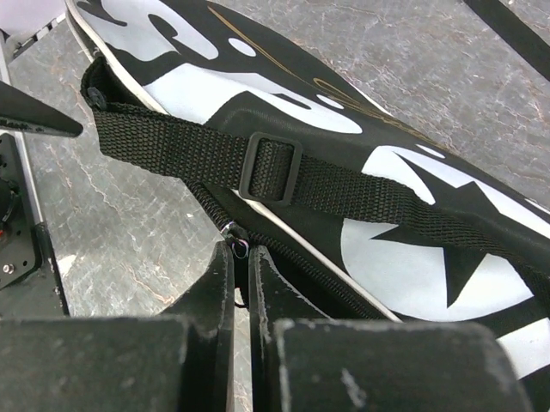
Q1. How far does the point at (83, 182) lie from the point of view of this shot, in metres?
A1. 0.405

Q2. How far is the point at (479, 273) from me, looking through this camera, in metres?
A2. 0.156

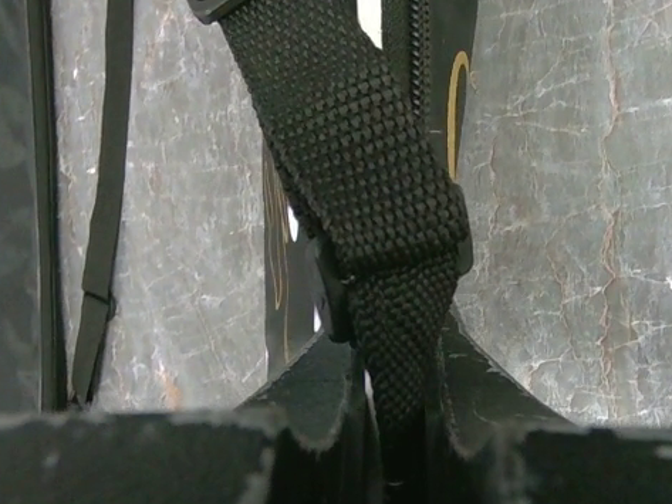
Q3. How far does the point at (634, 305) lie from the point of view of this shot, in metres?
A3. 0.269

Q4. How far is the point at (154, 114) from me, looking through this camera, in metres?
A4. 0.367

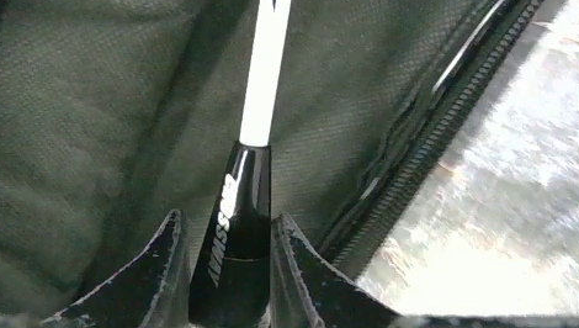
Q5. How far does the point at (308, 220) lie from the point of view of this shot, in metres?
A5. 0.184

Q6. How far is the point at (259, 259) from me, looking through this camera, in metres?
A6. 0.133

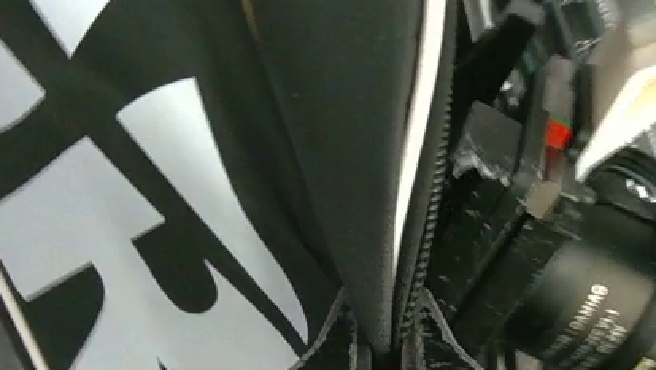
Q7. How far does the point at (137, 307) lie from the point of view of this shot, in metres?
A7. 0.204

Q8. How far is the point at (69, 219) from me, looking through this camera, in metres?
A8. 0.204

